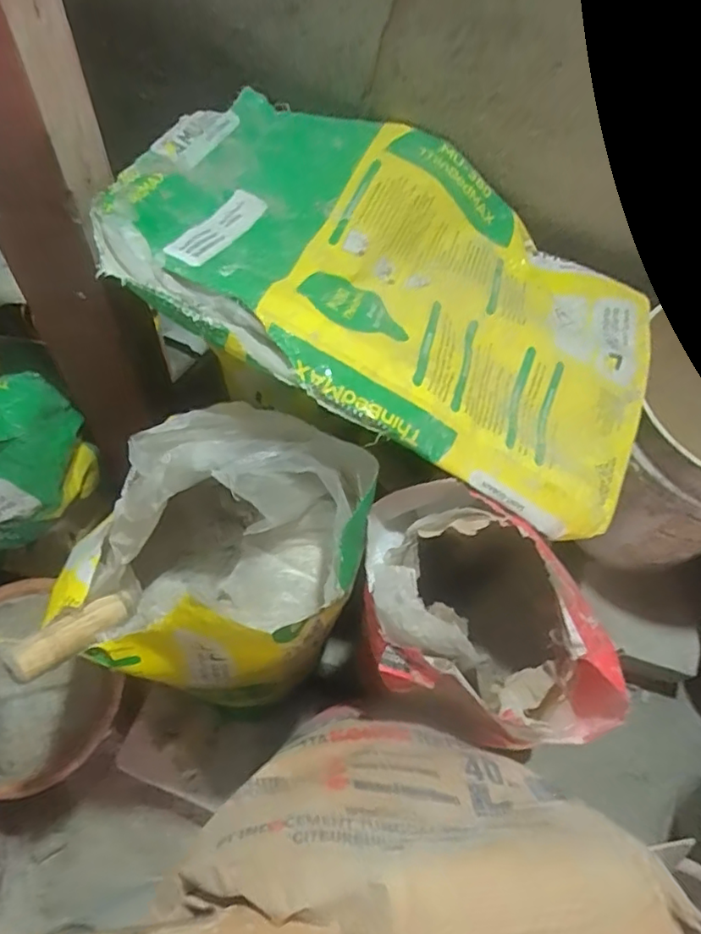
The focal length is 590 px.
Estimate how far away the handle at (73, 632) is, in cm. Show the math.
Endpoints: (7, 670), (128, 602)
Actual size ≈ 12.6 cm
Size in the image = √((128 - 7)² + (670 - 602)²) = 139 px
Distance from the camera = focal length · actual size / size in the image = 590 · 12.6 / 139 = 53.5 cm
